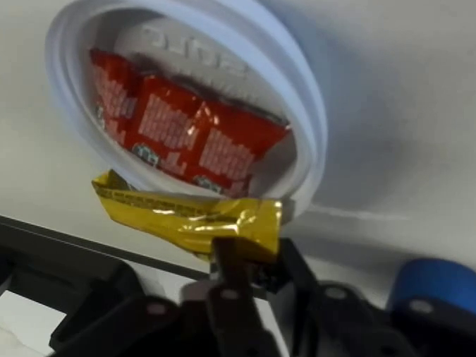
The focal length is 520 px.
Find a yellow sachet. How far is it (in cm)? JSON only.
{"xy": [182, 219], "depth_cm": 16.8}
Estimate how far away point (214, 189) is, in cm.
17.4
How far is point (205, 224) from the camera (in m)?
0.162
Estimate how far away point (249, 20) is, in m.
0.132
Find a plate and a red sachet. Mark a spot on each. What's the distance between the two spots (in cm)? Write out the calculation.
Plate: pixel (312, 126), depth ≈ 14.2 cm
Red sachet: pixel (168, 119), depth ≈ 16.4 cm
Difference across the image ≈ 3.9 cm
Depth difference = 16.4 - 14.2 = 2.2 cm
Distance = √(difference across the image² + depth difference²) = √(3.9² + 2.2²) = 4.5 cm
